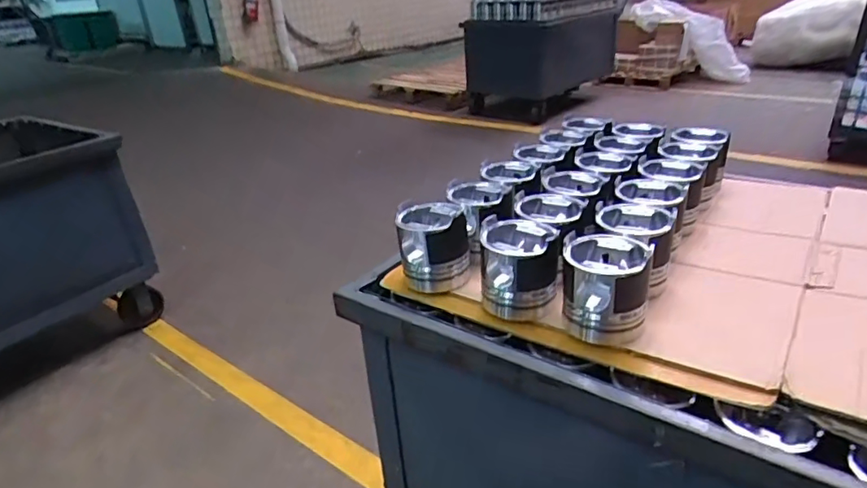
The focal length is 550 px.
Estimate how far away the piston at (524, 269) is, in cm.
72.1
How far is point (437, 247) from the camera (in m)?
0.750
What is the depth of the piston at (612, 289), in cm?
67.1
